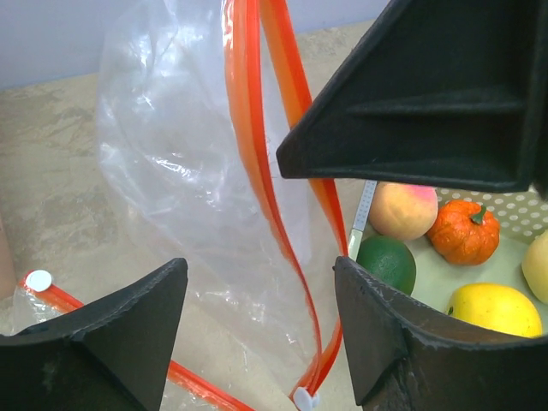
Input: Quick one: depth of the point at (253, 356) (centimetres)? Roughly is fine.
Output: 32 centimeters
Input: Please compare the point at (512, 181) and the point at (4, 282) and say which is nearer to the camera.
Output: the point at (512, 181)
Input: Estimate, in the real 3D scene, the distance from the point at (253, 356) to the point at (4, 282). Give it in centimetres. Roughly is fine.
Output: 24 centimeters
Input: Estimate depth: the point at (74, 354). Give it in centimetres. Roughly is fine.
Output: 7 centimeters
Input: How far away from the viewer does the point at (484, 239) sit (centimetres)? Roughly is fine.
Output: 37 centimeters
